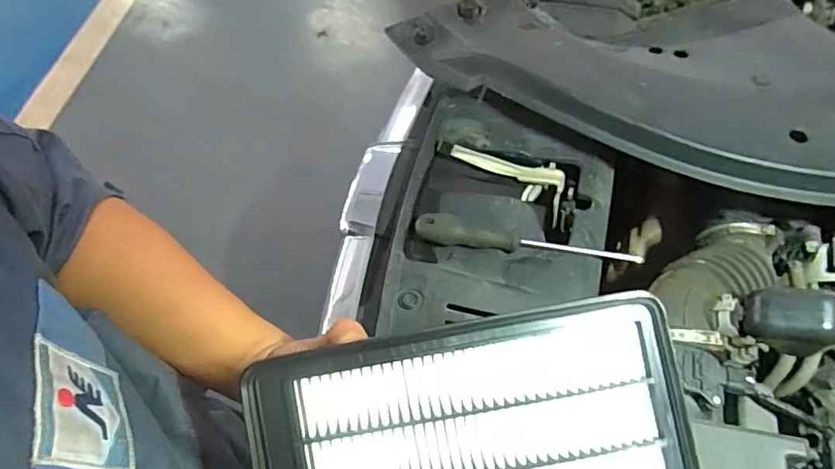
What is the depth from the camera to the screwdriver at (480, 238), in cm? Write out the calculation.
Opposite edges: (413, 225), (642, 258)
Actual size parallel to the image plane ~ 24.8 cm
Apparent size = sqrt((642 - 413)**2 + (258 - 225)**2) = 231 px
Focal length ~ 510 px
Depth = focal length * actual size / apparent size = 510 * 24.8 / 231 = 54.8 cm
